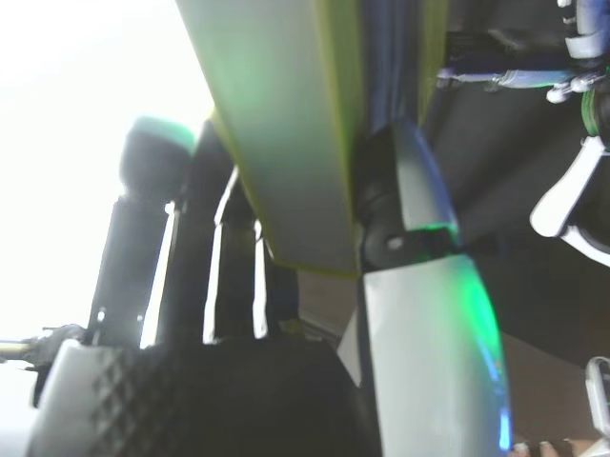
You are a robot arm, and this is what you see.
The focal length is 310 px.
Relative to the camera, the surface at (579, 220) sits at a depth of 447 millimeters.
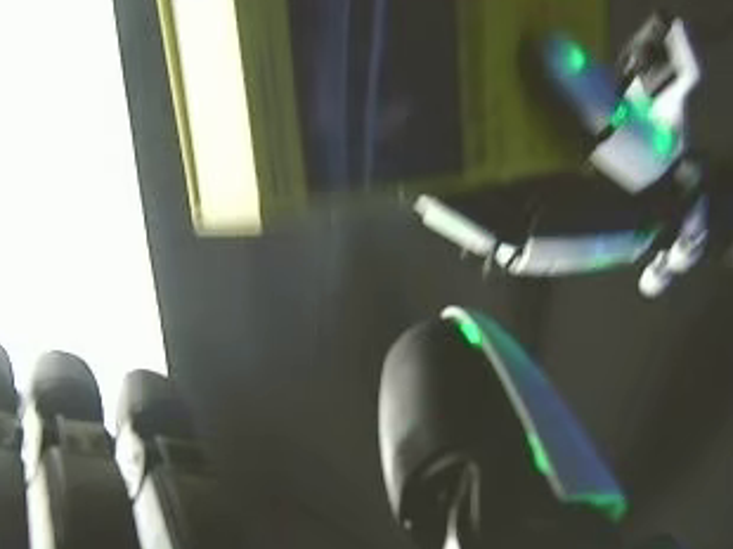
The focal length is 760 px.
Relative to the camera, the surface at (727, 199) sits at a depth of 380 millimeters.
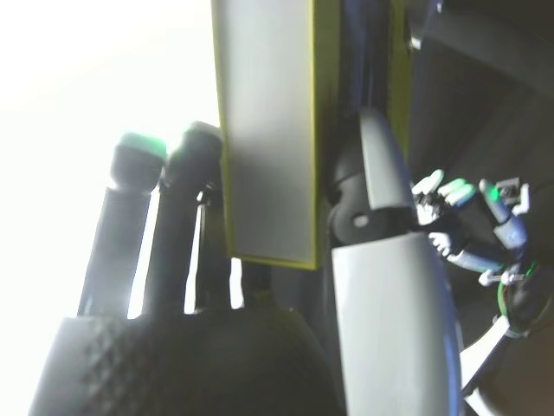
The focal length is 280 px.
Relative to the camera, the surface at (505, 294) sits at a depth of 370 millimeters.
